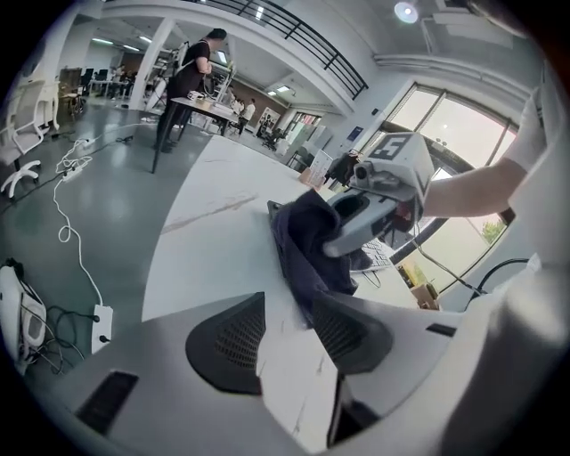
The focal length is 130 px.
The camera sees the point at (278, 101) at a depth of 15 ft.
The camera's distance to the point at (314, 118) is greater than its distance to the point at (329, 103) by 3 ft.
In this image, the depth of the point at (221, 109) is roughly 4 ft.
